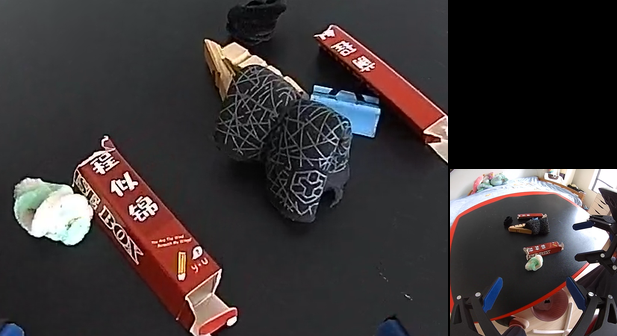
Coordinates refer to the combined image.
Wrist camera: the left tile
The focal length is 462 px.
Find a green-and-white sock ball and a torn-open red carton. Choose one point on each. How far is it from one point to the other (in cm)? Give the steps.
Green-and-white sock ball: pixel (49, 212), depth ≈ 16.7 cm
Torn-open red carton: pixel (150, 238), depth ≈ 16.4 cm
Gap across the image ≈ 4.0 cm
Depth gap = 16.7 - 16.4 = 0.3 cm
Distance = sqrt(gap across the image^2 + depth gap^2) = sqrt(4.0^2 + 0.3^2) = 4.0 cm
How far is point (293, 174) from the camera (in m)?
0.16
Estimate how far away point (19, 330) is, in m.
0.11
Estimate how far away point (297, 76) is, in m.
0.22
